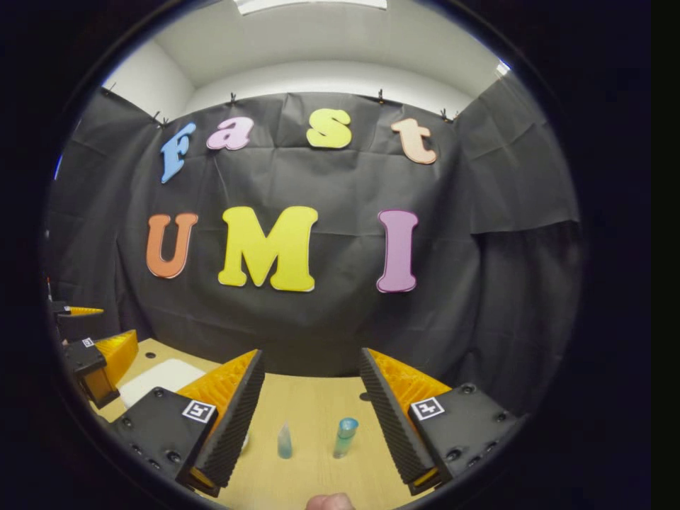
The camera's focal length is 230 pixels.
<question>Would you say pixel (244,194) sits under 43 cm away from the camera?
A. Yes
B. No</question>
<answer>B</answer>
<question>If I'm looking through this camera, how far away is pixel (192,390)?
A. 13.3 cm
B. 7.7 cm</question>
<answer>B</answer>
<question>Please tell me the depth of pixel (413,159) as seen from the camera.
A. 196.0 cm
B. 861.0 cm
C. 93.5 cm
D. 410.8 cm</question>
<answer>C</answer>
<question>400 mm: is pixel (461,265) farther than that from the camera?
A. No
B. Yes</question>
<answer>B</answer>
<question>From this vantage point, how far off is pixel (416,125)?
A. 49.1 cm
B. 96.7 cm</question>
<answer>B</answer>
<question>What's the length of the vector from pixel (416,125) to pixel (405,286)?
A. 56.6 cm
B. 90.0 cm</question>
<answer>B</answer>
